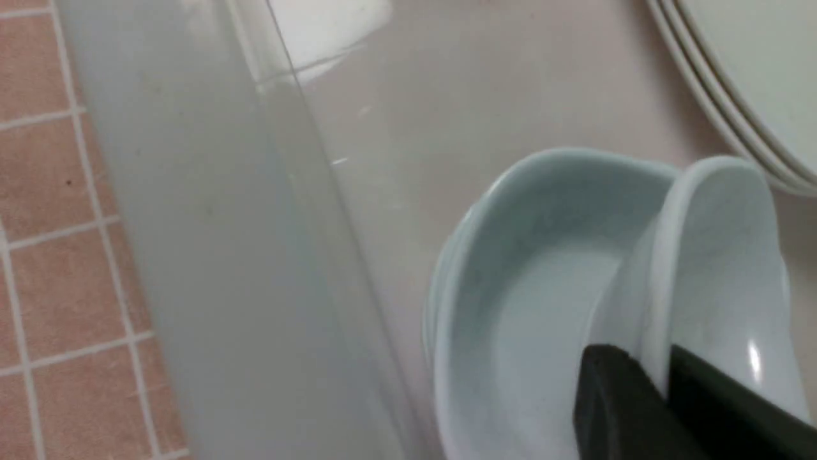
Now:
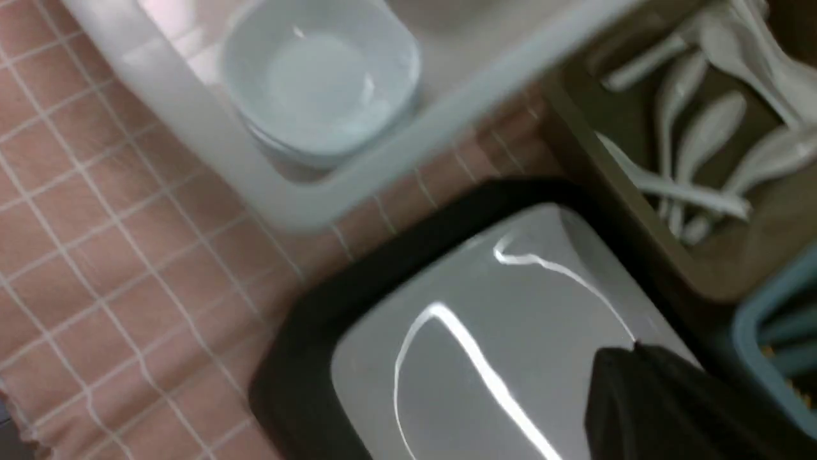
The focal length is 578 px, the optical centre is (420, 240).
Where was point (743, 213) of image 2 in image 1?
out of view
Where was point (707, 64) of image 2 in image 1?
out of view
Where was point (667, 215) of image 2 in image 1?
out of view
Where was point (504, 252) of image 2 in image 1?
out of view
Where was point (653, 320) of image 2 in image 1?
out of view
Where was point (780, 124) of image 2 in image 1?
out of view
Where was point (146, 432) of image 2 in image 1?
out of view
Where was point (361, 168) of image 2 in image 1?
out of view
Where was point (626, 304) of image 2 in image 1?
out of view
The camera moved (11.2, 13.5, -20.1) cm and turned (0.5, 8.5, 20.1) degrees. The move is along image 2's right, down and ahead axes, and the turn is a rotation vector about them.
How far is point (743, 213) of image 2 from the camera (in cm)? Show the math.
Match in image 1: out of view, so can't triangulate
Estimated depth ~ 46.8 cm
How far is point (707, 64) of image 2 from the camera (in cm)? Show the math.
Match in image 1: out of view, so can't triangulate
Estimated depth ~ 50.0 cm
